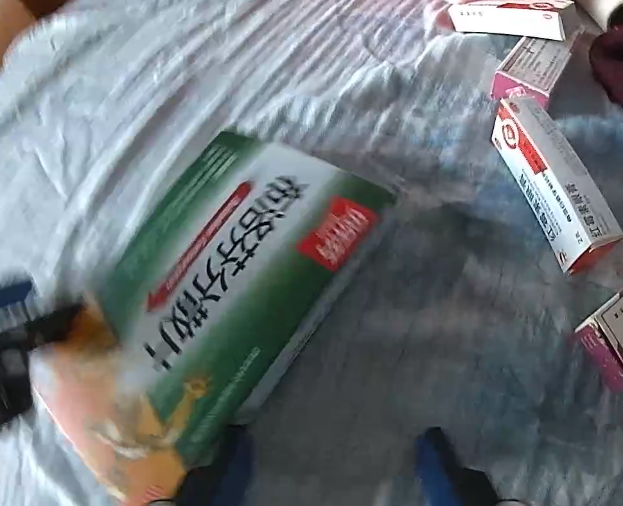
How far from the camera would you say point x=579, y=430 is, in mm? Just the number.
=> 101
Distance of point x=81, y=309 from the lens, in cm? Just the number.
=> 13.9
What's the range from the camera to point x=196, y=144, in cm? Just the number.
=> 19.2
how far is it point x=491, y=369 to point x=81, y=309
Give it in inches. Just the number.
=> 6.1
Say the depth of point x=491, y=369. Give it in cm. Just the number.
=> 11.8
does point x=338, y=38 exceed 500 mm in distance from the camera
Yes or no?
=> No
